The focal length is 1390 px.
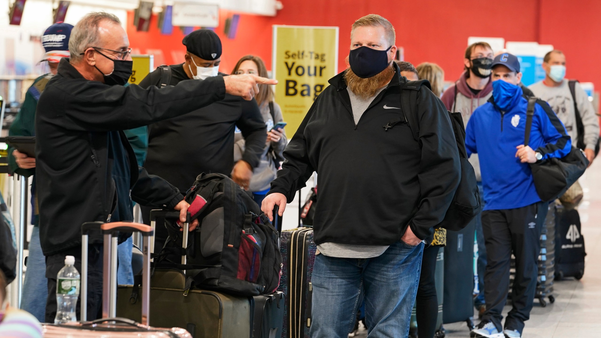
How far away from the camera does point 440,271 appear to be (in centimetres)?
852

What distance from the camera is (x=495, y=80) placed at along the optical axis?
28.6 feet

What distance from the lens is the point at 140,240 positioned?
10242mm

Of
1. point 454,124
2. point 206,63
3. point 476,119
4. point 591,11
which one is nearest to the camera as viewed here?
point 454,124

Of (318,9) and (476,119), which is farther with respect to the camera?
(318,9)

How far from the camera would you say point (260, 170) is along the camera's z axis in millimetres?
9734

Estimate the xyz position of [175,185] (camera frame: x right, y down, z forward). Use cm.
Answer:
(-67, 9, 749)

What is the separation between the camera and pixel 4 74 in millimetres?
26484

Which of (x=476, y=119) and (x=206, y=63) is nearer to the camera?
(x=206, y=63)

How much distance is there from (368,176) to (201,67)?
276 cm

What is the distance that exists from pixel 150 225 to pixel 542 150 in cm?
336

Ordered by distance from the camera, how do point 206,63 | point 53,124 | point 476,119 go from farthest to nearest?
point 476,119
point 206,63
point 53,124

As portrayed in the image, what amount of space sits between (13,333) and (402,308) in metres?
2.52

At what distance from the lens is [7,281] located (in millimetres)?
4633

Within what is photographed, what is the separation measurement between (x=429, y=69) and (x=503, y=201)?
124cm

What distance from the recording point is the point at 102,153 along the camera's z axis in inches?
191

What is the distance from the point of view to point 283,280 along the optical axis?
762 cm

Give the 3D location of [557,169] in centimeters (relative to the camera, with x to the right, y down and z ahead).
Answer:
(157, 0, 848)

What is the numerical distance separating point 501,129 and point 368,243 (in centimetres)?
391

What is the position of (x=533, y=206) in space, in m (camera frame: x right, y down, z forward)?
(1.45, 0.23, 8.67)

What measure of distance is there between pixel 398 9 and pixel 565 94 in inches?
851

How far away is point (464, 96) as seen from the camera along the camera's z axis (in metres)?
10.8

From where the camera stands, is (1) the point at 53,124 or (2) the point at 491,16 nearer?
(1) the point at 53,124
